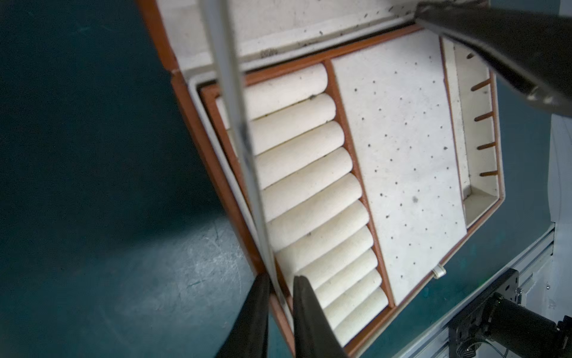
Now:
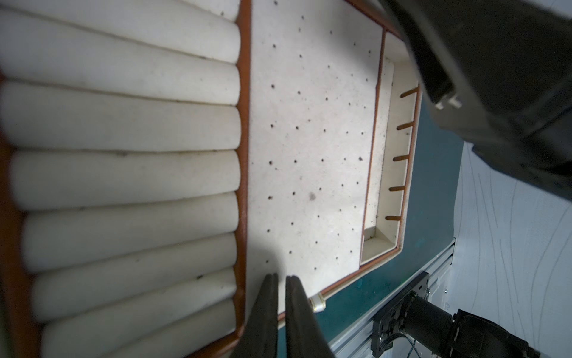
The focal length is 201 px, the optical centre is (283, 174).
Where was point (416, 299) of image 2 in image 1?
[502, 303]
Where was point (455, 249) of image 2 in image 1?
[555, 237]
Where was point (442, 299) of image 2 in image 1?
[544, 296]
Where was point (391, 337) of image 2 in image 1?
[472, 345]
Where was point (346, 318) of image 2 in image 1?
[414, 327]
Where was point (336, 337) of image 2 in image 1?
[405, 346]
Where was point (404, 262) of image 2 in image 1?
[479, 262]
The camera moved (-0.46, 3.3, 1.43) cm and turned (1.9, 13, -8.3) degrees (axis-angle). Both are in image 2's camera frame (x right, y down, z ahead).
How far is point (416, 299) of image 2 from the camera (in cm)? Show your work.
Match in image 1: (502, 303)
Lens distortion: small, but non-square pixels can throw off triangulation
Estimated depth: about 35.5 cm
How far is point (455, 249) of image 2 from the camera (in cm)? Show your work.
Match in image 1: (555, 237)
Lens distortion: small
Without the rotation = (555, 237) rotated by (-1.9, -13, 8.3) degrees = (448, 258)
Disparity in y = 258 - 249 = 9 px, too small to triangulate
Estimated depth: about 55.1 cm
